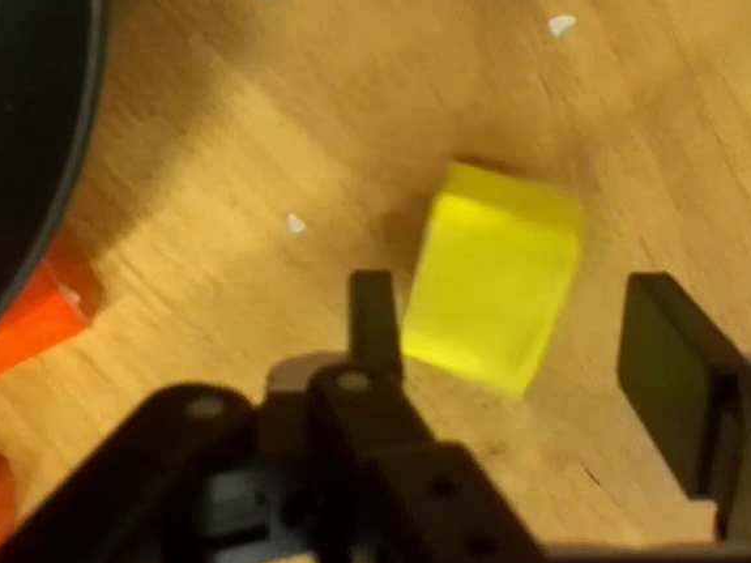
### Would the half-hidden yellow block @ 502,235 be too wide to fit between fingers spread 50 millimetres apart?
[A] Yes
[B] No
B

### Identify the direction, left or right, in which the half-hidden yellow block @ 502,235 must move to be horizontally centred in the picture.
[A] left
[B] right
A

